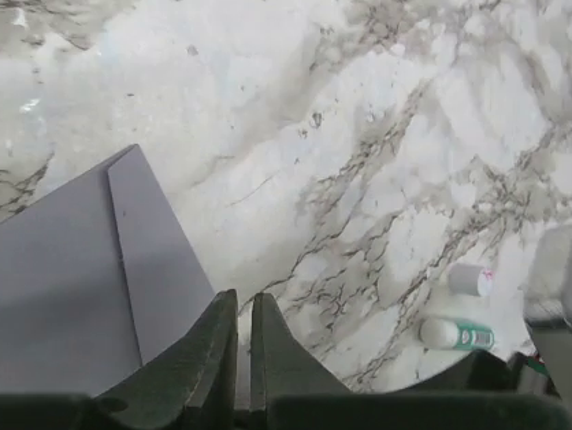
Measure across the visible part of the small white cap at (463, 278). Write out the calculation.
Physical size ≈ 2.8 cm
Endpoints: (447, 276), (492, 283)
Size in pixels = √((492 − 447)² + (283 − 276)²) = 46 px
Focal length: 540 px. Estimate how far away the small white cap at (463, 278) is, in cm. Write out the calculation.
Depth = focal length × physical size / size in pixels = 540 × 2.8 / 46 = 32.9 cm
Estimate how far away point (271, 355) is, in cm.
9.7
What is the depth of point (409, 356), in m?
0.334
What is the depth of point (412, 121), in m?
0.318
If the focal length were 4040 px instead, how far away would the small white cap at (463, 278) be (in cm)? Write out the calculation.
Depth = focal length × physical size / size in pixels = 4040 × 2.8 / 46 = 245.9 cm
